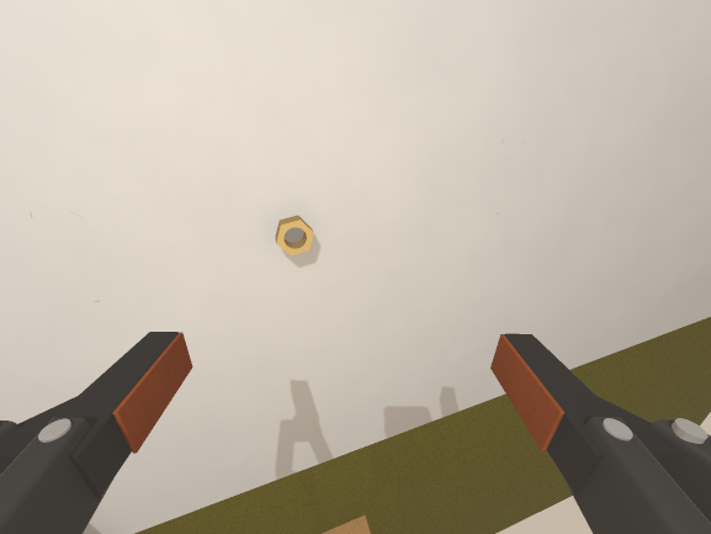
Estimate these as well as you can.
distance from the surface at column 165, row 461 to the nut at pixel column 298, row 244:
20.2 centimetres
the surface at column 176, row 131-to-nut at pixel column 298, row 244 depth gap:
3.6 centimetres
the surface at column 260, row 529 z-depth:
185.8 centimetres
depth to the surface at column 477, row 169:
19.2 centimetres
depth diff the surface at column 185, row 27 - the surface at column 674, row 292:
-22.0 centimetres
